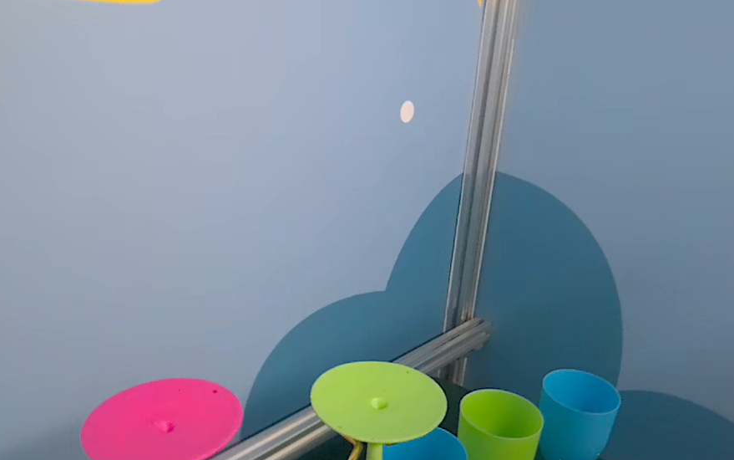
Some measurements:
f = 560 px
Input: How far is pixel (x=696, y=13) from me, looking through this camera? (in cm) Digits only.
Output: 65.4
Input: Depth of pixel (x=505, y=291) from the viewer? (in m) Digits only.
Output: 0.869
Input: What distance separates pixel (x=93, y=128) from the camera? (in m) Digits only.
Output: 0.446
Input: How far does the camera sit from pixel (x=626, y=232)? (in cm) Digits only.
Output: 73.5
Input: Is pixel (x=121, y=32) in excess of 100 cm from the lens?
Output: No
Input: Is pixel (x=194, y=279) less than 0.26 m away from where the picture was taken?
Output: No
